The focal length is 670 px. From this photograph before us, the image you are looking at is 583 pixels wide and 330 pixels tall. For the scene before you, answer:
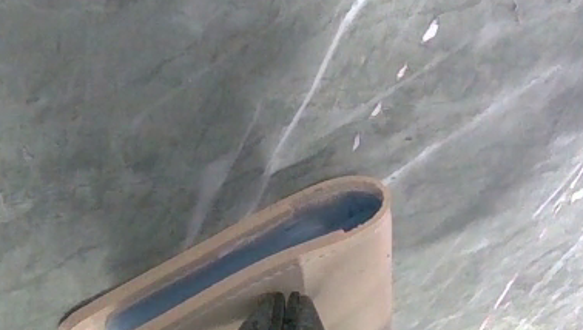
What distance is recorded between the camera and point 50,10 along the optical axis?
0.334ft

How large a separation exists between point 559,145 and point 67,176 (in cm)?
15.4

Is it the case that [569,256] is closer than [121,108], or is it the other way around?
[121,108]

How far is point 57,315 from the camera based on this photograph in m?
0.142

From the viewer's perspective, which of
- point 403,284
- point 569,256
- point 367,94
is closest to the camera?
point 367,94

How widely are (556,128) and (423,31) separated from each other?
7.9 cm

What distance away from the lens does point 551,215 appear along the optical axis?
24.1 cm

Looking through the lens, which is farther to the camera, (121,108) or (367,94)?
(367,94)

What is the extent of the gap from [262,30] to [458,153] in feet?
0.266

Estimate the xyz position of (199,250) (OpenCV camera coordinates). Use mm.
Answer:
(-20, 19, 149)

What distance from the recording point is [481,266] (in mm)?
238

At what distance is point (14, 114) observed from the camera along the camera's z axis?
0.357ft

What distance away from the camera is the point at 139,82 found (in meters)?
0.117

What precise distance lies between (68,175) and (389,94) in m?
0.072

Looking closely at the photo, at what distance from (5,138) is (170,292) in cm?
5.1

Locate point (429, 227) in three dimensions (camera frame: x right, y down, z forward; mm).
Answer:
(42, 19, 200)

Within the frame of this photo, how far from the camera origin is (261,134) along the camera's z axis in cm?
14.0

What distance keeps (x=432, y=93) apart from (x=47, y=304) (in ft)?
0.325

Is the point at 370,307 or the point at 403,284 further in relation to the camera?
the point at 403,284

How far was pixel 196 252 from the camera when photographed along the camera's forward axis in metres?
0.149

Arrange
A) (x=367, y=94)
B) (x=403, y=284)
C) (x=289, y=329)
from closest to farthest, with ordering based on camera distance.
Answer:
(x=289, y=329)
(x=367, y=94)
(x=403, y=284)

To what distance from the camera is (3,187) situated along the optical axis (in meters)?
0.116

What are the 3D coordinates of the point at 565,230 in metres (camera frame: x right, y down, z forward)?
(0.108, 0.026, 0.258)
